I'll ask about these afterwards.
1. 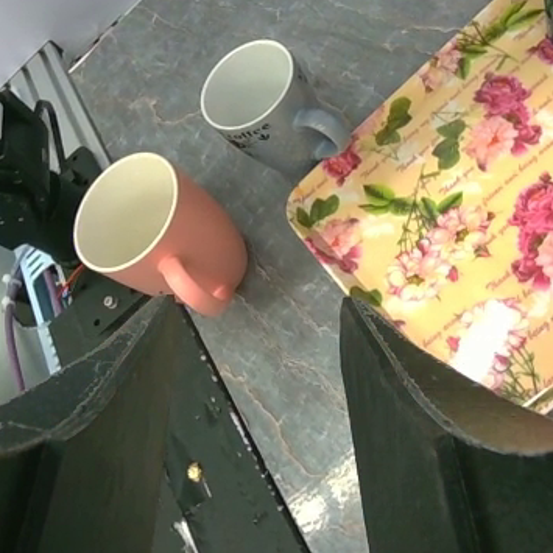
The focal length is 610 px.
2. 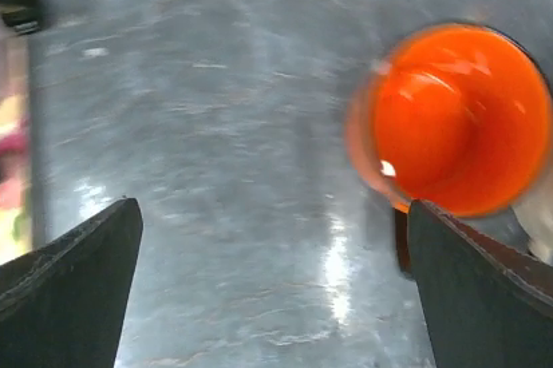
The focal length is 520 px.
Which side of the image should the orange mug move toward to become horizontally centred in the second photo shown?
left
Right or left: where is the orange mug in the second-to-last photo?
left
